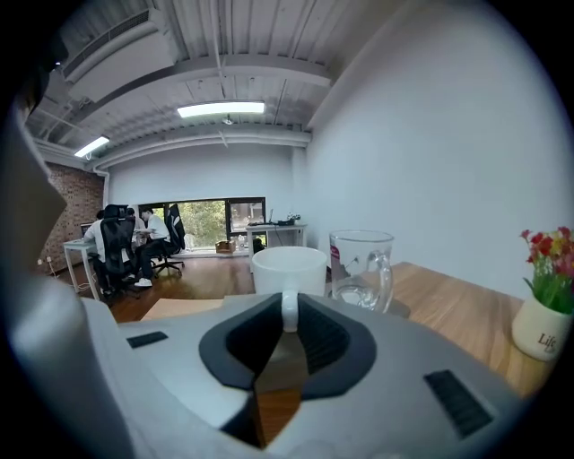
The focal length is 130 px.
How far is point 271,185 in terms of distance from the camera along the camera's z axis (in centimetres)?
335.1

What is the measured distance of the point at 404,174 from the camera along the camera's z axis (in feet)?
2.651

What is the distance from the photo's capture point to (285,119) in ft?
8.537

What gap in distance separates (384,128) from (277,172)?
2.724 m

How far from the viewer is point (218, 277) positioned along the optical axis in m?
2.017

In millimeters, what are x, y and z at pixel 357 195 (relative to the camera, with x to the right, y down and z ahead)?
(795, -349, 1390)

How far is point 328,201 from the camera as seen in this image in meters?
2.017

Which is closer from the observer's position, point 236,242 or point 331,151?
point 331,151

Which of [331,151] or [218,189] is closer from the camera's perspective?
[331,151]

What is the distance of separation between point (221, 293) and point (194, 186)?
112.12 inches

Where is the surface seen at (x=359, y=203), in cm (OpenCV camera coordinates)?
(80.4, -26.5, 137.3)

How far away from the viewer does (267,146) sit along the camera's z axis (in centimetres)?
317.1

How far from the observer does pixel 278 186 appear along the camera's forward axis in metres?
3.384

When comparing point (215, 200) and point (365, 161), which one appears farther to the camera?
point (215, 200)

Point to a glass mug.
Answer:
(361,268)

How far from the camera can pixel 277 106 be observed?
7.021ft

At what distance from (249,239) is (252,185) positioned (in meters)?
1.659

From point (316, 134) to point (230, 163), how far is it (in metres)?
2.150
